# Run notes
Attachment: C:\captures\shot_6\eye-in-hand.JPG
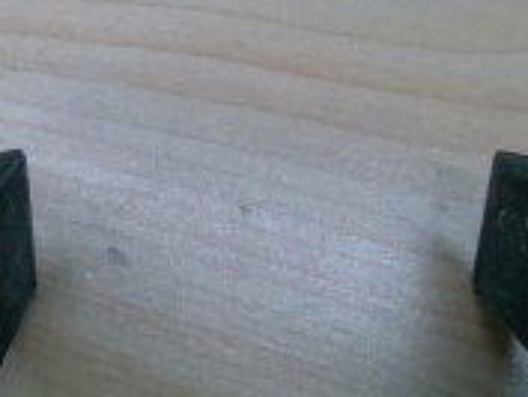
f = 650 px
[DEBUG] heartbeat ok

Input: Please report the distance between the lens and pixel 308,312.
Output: Maybe 10.4 cm.
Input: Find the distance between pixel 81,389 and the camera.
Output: 9.6 cm, roughly.
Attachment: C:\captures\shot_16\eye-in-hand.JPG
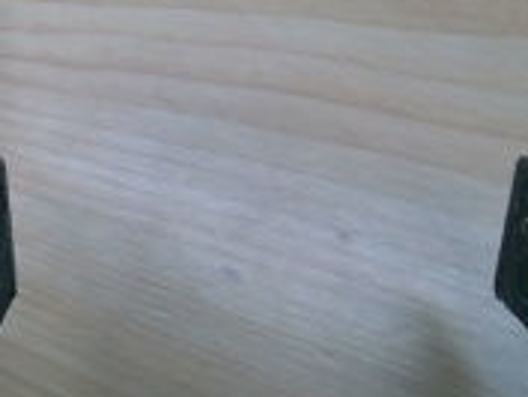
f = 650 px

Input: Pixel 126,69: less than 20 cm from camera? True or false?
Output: True
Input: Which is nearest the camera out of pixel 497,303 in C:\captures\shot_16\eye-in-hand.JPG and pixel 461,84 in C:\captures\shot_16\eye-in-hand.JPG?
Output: That would be pixel 497,303 in C:\captures\shot_16\eye-in-hand.JPG.
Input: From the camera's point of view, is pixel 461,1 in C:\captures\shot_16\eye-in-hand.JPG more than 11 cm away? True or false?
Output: True
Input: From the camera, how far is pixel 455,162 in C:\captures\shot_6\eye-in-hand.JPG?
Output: Close to 11.8 cm.
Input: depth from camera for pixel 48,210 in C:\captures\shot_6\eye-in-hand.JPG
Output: It's about 10.7 cm away.
